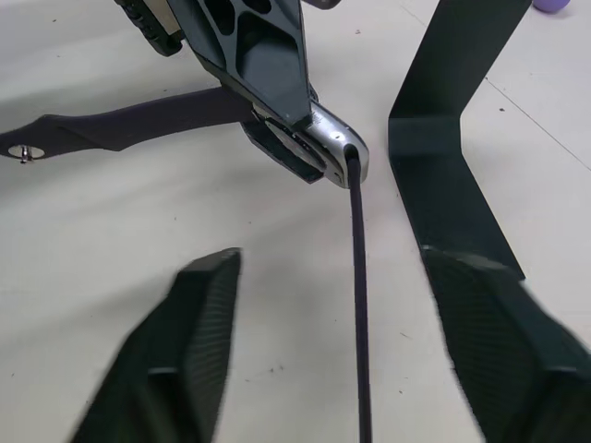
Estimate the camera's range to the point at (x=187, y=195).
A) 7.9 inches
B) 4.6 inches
A
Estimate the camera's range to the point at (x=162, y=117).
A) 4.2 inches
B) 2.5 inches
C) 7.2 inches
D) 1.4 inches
A
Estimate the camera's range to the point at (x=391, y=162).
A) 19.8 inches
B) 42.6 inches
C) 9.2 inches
C
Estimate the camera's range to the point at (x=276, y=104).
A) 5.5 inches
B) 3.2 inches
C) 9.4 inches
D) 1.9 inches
B
